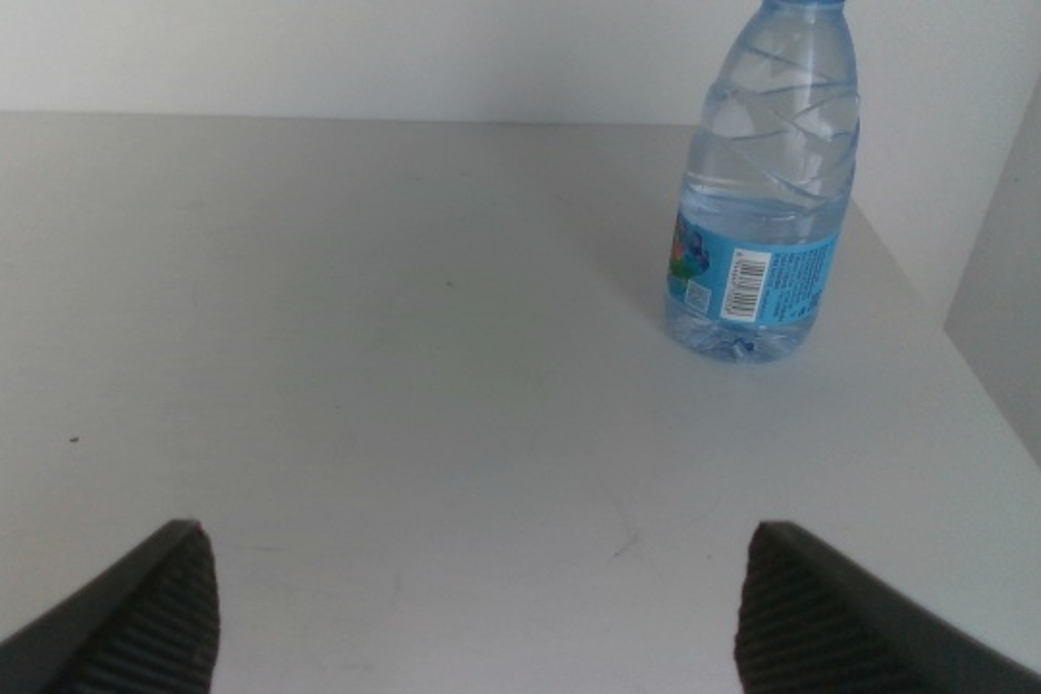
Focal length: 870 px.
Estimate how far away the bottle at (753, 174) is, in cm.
32.4
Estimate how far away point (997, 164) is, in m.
0.609
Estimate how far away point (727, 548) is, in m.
0.313
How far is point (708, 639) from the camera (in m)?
0.282
